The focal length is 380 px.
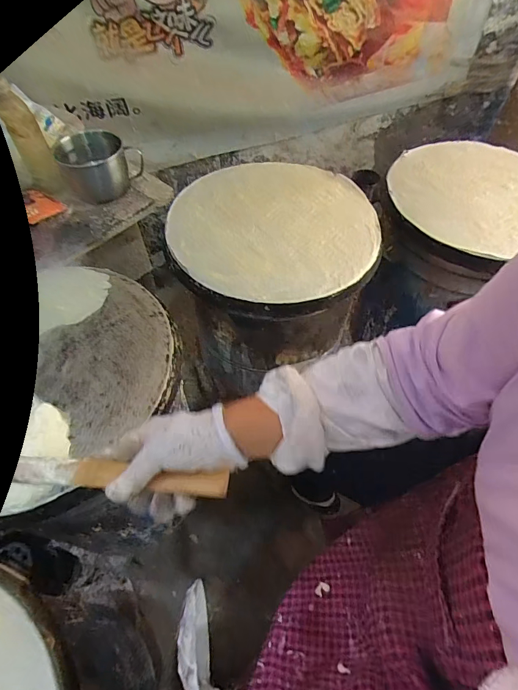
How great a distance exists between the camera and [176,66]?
3.366 feet

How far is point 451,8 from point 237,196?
3.319ft

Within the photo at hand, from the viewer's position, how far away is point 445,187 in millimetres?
782

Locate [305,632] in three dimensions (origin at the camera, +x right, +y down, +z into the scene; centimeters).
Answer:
(6.3, 38.8, 51.7)

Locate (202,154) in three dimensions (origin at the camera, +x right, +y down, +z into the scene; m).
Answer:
(-0.181, -0.608, 1.225)

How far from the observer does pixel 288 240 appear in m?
0.67

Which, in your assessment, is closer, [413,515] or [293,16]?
[413,515]

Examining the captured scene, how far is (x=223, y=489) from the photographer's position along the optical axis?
388 mm

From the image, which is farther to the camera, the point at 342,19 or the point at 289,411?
the point at 342,19

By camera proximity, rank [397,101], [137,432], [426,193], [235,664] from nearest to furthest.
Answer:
[137,432]
[426,193]
[235,664]
[397,101]

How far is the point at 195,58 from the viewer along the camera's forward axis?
1029mm

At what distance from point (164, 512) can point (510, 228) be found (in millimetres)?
749

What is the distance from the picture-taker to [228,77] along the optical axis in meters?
1.08

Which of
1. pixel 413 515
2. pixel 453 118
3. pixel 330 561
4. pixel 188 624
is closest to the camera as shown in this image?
pixel 188 624

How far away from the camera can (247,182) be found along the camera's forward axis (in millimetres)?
772

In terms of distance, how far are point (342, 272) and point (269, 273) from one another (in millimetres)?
121

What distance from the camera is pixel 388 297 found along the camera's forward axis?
34.81 inches

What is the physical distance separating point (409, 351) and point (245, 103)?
1.08 metres

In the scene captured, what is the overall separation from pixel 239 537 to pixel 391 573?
0.67m

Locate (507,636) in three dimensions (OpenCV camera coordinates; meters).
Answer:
(0.156, 0.183, 0.240)

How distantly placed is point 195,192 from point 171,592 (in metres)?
0.96

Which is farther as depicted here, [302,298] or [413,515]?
[302,298]

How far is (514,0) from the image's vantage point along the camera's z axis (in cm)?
118.2
